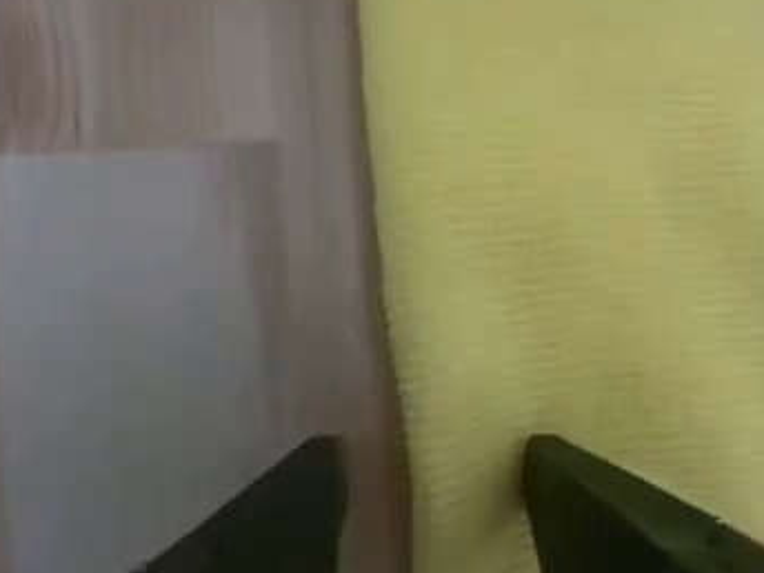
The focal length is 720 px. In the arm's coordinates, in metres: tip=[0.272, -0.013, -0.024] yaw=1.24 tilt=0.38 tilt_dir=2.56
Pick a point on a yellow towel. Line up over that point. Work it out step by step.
Yellow towel: pixel (722, 132)
Going straight down, the gripper lands at: (431, 459)
Error right in the image ≈ 0.043 m
Error up in the image ≈ 0.050 m
Image right, in the arm's axes = (cos(yaw), sin(yaw)) = (cos(1.24), sin(1.24)) = (0.325, 0.946)
Image up, in the arm's axes = (-sin(yaw), cos(yaw)) = (-0.946, 0.325)
Move = error right × image right + error up × image up = 0.043 × (0.325, 0.946) + 0.050 × (-0.946, 0.325) = (-0.033, 0.057) m
Target = tip + move = (0.272, -0.013) + (-0.033, 0.057) = (0.239, 0.044) m
Distance to move = √((-0.033)² + 0.057²) = 0.066 m
Lined up before moving (within 0.02 m)? 0.066 ≥ 0.02, so no
